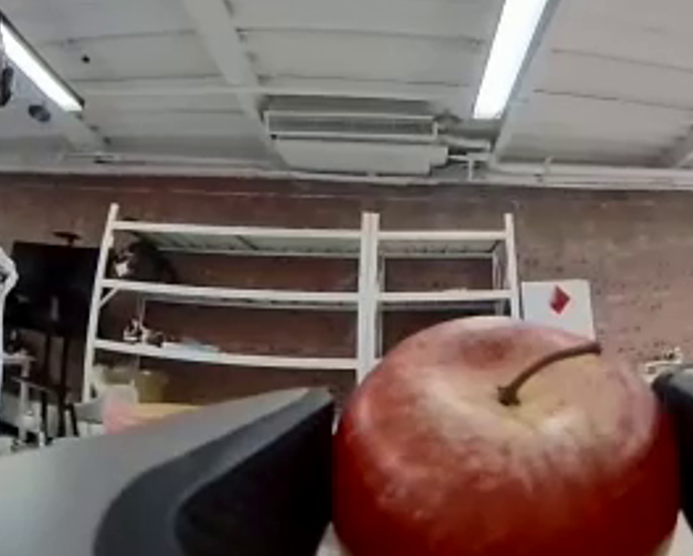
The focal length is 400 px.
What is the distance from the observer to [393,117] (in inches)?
94.68

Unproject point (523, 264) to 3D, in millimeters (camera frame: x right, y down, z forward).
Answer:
(1313, -69, 2808)

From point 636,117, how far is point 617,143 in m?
0.43

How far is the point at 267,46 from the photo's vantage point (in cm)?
211.3

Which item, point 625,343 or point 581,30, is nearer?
point 581,30

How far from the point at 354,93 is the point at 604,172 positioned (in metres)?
1.96

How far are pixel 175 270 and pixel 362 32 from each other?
84.24 inches

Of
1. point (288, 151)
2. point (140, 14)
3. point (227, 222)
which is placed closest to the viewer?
point (140, 14)

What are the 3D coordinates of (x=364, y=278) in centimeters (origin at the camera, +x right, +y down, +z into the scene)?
(10.4, 0.2, 236.9)

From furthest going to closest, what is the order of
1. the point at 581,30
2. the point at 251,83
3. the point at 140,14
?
the point at 251,83, the point at 140,14, the point at 581,30

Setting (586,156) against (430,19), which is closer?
(430,19)

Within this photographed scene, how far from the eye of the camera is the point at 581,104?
2215 mm

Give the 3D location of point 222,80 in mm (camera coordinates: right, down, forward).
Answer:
(-872, -1240, 2480)

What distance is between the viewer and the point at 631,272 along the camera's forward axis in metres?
2.67

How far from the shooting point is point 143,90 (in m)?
2.45

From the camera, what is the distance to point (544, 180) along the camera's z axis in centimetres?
272.3

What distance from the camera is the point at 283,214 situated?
3.11 m

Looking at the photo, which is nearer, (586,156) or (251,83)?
(251,83)

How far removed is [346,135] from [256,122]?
63.0 centimetres

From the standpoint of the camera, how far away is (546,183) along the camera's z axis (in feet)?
9.10

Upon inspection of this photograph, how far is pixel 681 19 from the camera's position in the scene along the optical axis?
129.1 cm

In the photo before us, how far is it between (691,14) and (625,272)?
6.749 feet

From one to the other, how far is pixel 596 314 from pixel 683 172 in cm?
143.4
